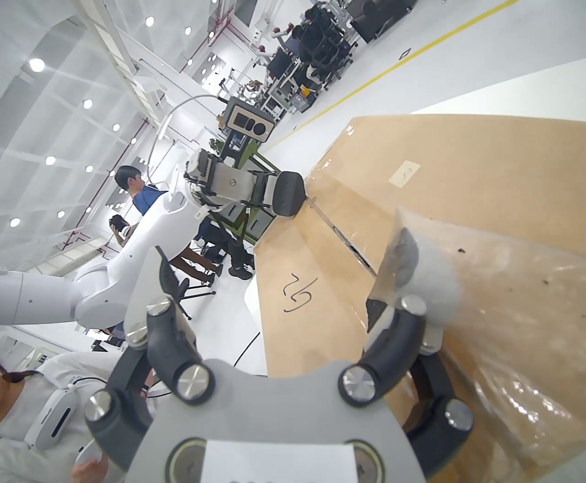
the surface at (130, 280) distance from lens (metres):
0.403
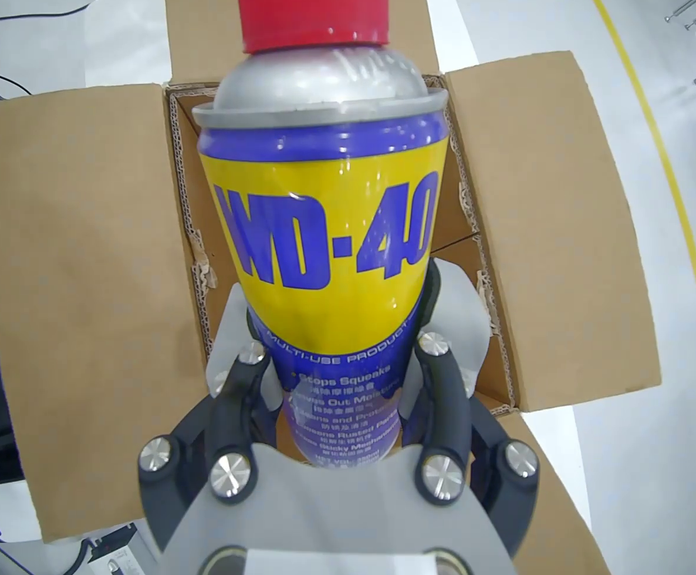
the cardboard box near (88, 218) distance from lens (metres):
0.176
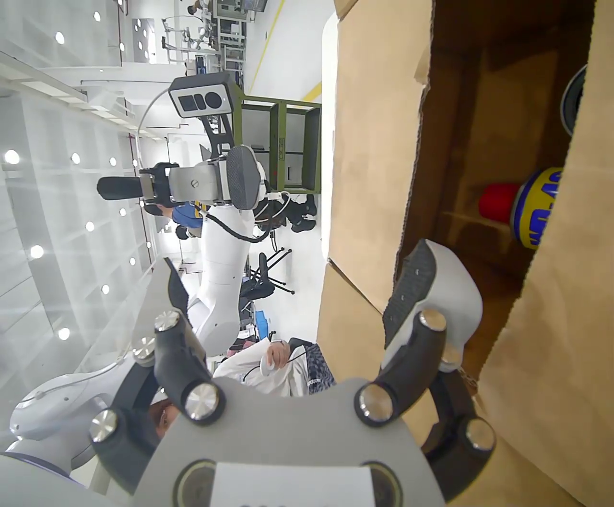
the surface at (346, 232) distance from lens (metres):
0.220
